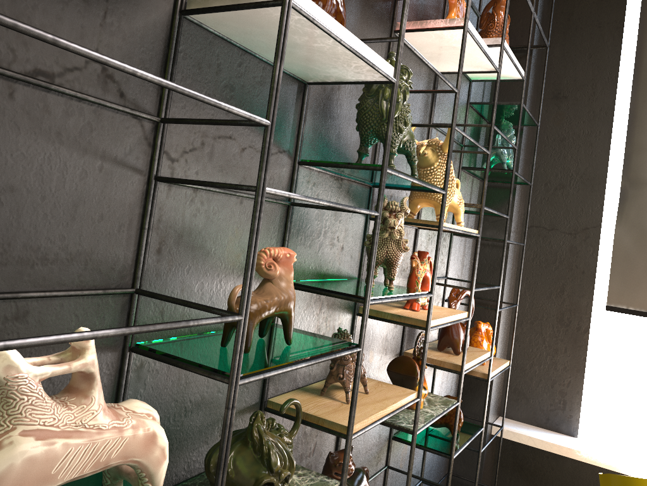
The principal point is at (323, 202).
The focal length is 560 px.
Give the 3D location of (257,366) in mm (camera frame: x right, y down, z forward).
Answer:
(-123, 307, 1045)

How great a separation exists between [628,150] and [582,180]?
0.29 meters

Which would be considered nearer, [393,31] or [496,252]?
[393,31]

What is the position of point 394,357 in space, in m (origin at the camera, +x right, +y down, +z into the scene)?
(0.29, 0.64, 2.31)

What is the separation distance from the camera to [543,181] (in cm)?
341

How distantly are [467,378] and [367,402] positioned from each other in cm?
181

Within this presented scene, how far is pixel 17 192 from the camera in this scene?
2.86ft

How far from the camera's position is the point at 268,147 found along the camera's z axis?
974mm

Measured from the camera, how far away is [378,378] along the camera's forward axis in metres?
2.19

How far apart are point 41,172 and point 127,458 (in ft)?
1.53

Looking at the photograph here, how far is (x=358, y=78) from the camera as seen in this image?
143 centimetres

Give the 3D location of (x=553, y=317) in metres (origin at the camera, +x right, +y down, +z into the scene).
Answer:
(1.36, 0.68, 3.30)

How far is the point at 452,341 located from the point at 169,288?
1.59 meters

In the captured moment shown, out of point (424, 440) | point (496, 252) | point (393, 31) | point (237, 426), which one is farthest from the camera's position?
point (496, 252)

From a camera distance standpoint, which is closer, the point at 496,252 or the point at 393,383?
the point at 393,383

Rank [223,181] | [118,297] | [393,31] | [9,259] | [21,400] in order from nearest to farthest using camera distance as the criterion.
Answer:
1. [21,400]
2. [9,259]
3. [118,297]
4. [223,181]
5. [393,31]

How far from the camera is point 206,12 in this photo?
42.7 inches

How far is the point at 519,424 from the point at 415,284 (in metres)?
1.81

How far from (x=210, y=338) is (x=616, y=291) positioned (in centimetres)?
273

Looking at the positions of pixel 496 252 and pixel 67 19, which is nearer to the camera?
pixel 67 19

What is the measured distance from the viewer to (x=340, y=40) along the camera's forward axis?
3.77ft

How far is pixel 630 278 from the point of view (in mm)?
3129

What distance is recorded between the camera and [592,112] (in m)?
3.31
